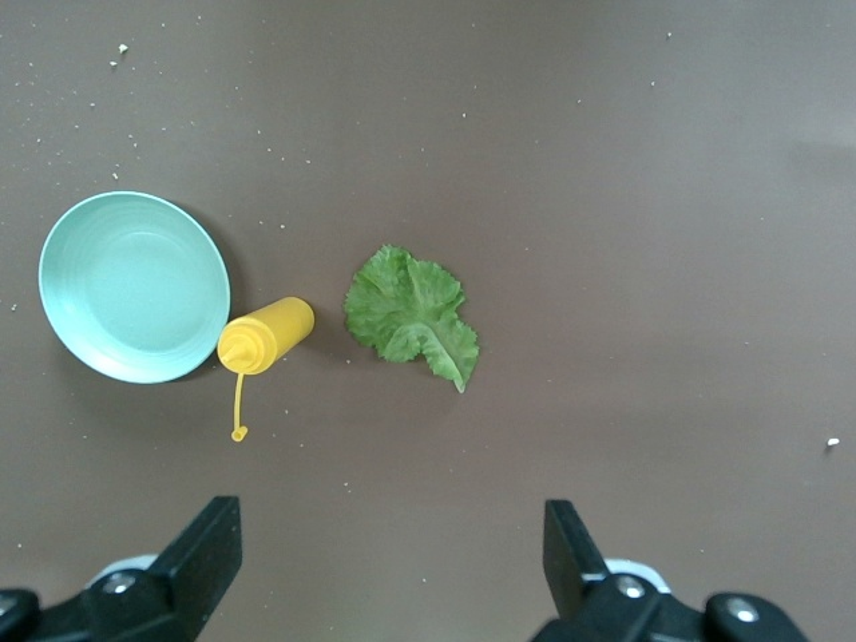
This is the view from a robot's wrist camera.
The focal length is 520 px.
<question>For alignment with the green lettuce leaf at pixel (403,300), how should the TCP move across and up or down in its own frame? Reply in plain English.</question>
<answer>The alignment correction needed for the green lettuce leaf at pixel (403,300) in the end effector's frame is 1.5 centimeters to the left and 4.0 centimeters up.</answer>
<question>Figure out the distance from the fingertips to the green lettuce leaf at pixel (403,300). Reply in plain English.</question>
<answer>Right now, the green lettuce leaf at pixel (403,300) is 38.6 centimeters from the gripper tips.</answer>
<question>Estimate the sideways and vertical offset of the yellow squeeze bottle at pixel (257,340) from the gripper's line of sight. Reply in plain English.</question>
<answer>The alignment correction needed for the yellow squeeze bottle at pixel (257,340) in the gripper's own frame is 12.4 centimeters to the left and 1.8 centimeters up.</answer>
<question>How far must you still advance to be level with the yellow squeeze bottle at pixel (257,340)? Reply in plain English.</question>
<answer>The axial distance from the jaws to the yellow squeeze bottle at pixel (257,340) is 24.7 centimeters.</answer>
